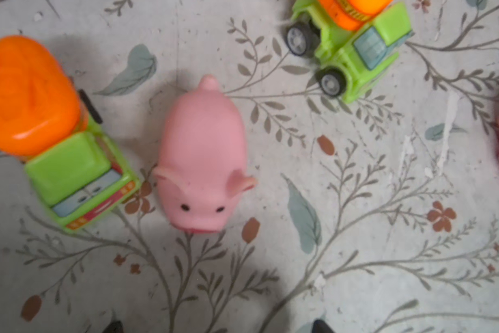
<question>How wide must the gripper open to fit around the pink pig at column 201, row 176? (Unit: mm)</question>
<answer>30 millimeters</answer>
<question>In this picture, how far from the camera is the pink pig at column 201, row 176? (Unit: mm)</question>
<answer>86 millimeters</answer>
